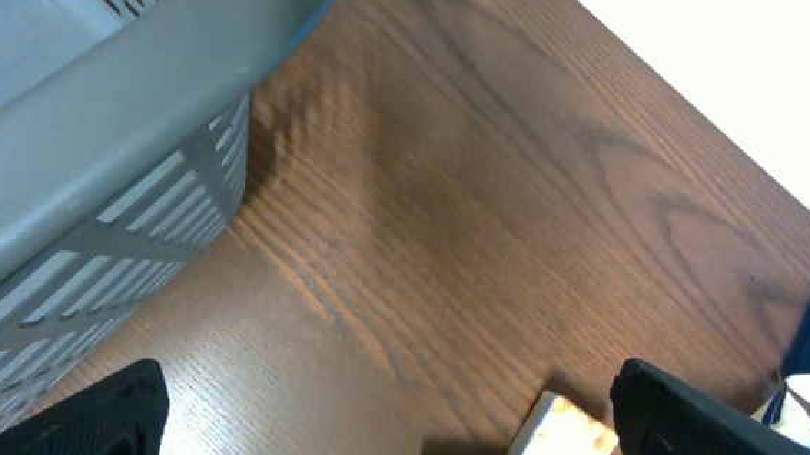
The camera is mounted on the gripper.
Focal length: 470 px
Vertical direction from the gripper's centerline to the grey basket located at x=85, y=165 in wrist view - up
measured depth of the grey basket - 8 centimetres
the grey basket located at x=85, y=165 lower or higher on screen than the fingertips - higher
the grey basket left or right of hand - left
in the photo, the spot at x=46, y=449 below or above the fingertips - below
